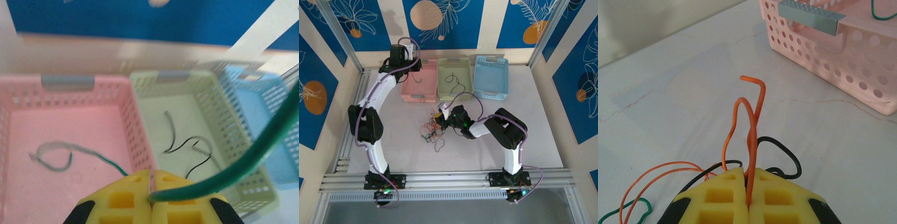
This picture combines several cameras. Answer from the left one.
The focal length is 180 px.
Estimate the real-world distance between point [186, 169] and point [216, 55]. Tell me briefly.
Between point [186, 169] and point [216, 55], the distance is 10.8in.
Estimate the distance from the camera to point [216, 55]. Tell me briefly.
From the lens, point [216, 55] is about 17.2in away.
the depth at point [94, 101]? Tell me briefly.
Measured from the camera, point [94, 101] is 13.9in away.
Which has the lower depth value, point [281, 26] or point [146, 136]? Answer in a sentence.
In this photo, of point [281, 26] and point [146, 136], the one closer to the camera is point [146, 136].
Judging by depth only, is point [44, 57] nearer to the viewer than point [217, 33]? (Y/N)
Y.
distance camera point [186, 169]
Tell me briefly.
The distance between the lens and point [186, 169] is 14.7in.
